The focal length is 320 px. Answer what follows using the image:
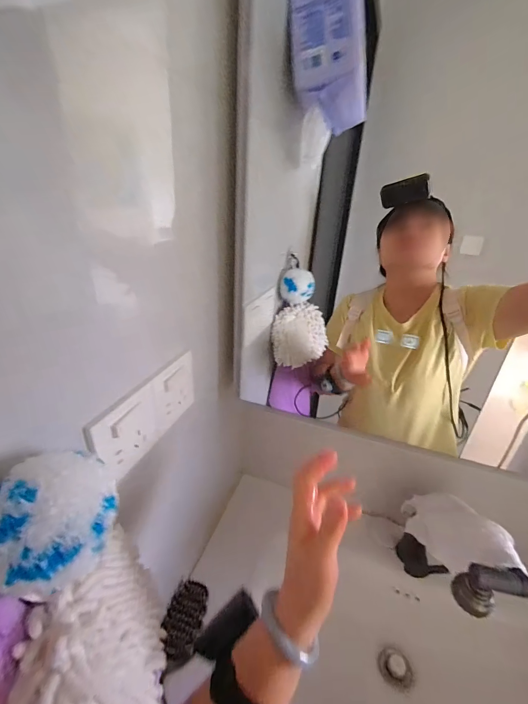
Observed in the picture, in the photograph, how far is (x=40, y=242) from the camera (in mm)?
640

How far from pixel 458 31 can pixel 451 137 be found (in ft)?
1.067

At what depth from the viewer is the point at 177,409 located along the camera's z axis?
16.35 inches

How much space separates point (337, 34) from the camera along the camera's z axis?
0.484 meters

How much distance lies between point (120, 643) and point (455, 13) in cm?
175.3

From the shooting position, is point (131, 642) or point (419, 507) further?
point (419, 507)

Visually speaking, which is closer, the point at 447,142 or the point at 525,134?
the point at 525,134

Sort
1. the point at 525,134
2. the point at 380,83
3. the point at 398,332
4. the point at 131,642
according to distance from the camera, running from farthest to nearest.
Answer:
the point at 380,83, the point at 525,134, the point at 398,332, the point at 131,642

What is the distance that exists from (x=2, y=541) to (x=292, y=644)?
0.821ft

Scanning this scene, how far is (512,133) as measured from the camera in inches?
46.77

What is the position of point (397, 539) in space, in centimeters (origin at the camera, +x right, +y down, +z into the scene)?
(27.2, 38.2, 64.7)

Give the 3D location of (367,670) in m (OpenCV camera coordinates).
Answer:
(0.189, 0.583, 0.580)

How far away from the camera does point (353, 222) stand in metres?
1.633

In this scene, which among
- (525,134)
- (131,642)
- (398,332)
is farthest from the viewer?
(525,134)

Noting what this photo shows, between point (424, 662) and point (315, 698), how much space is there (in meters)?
0.204

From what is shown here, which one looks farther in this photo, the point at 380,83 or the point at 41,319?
the point at 380,83

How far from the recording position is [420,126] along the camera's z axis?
1.350 m

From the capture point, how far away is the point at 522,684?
0.500 meters

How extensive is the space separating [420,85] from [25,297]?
5.160ft

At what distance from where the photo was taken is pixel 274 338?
0.767 metres

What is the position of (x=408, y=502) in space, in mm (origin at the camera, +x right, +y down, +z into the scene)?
(276, 286, 604)

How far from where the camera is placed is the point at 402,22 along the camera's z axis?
113.1 cm

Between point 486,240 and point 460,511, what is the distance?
1.405m
